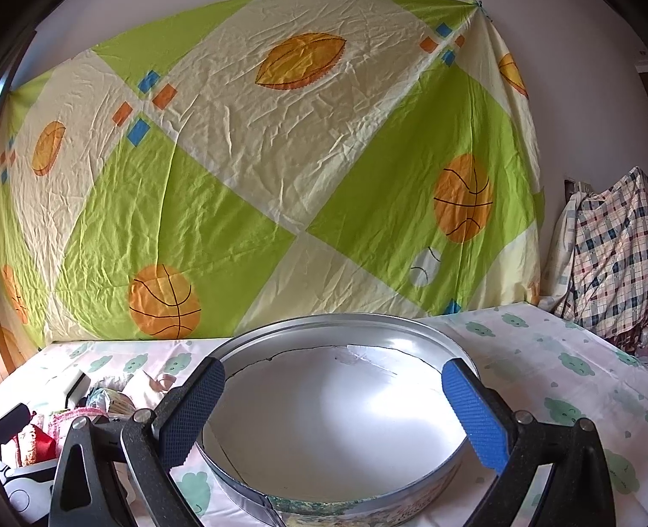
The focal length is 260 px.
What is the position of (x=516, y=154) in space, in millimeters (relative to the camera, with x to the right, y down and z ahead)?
(373, -223, 380)

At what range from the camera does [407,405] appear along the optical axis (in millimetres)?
229

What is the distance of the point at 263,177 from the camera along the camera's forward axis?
0.361 metres

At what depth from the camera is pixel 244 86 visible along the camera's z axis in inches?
12.85

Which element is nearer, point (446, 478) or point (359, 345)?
point (446, 478)

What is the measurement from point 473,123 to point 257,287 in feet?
1.611

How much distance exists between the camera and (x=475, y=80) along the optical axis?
0.366 meters

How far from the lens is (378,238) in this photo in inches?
16.75

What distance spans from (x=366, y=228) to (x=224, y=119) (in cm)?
28.6

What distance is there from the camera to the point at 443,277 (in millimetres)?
441

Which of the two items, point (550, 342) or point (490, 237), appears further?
point (490, 237)

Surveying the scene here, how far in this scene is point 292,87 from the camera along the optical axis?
0.337 m

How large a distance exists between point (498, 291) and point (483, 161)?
0.267 meters

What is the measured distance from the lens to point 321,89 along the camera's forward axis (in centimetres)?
34.2

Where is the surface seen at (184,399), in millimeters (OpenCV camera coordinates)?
(-52, 49, 77)

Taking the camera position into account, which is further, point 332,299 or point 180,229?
point 332,299

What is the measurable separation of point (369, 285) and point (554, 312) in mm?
471
